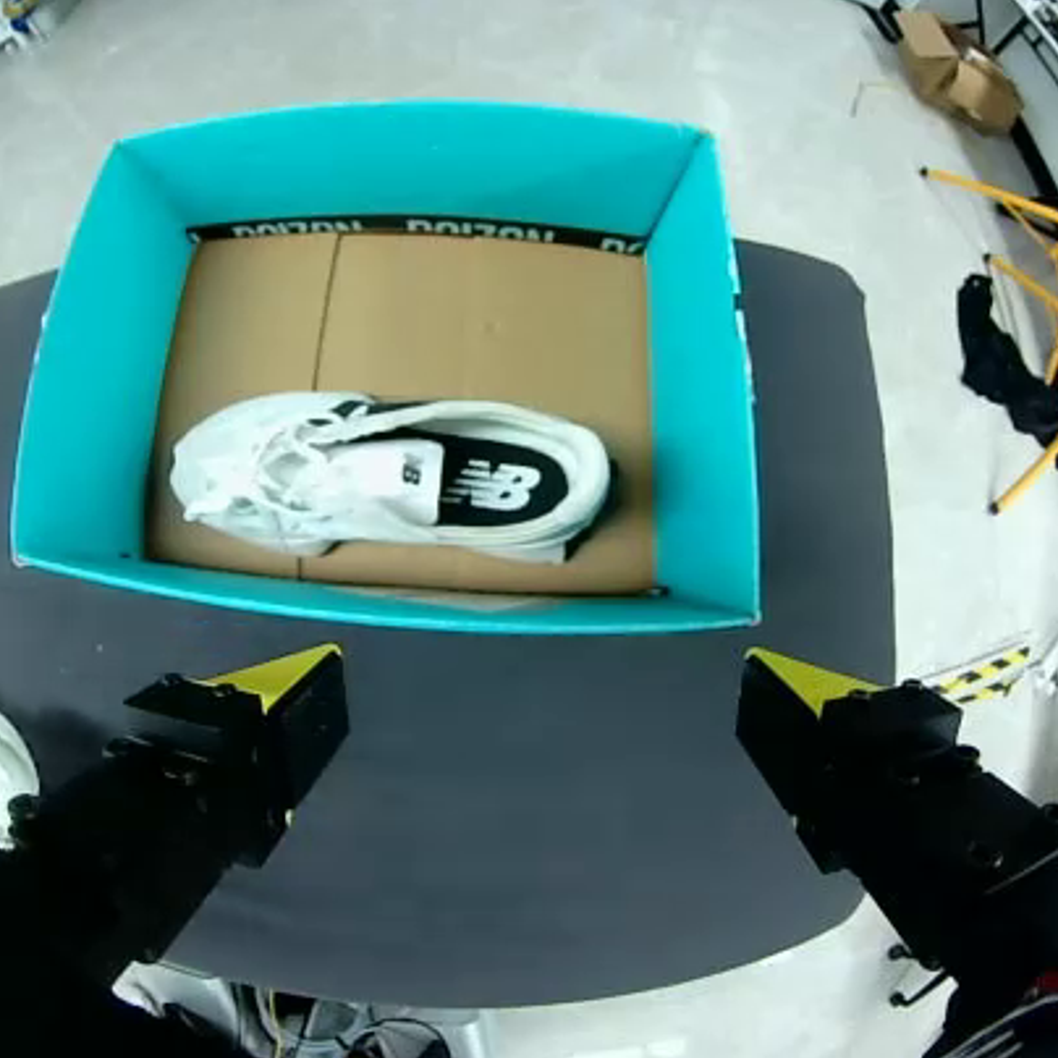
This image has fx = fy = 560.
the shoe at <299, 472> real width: 7.8 cm
